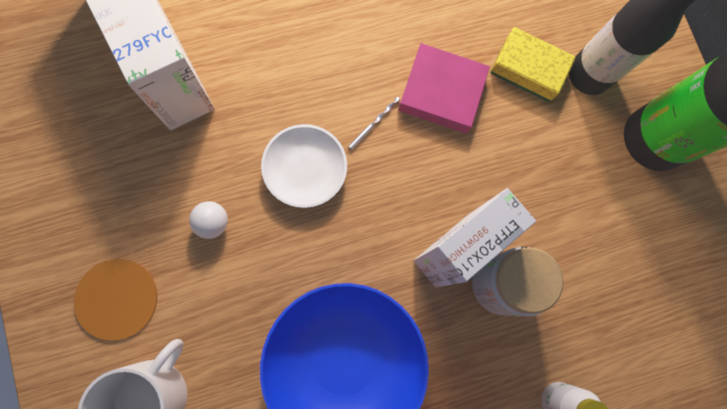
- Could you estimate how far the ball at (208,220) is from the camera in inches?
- 24.2 inches
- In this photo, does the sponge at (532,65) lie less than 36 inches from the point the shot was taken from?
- yes
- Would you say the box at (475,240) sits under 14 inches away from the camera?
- no
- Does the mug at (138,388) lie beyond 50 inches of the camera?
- no
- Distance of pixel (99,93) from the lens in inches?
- 26.7 inches
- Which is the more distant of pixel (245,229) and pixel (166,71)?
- pixel (245,229)
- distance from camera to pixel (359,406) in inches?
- 24.5 inches
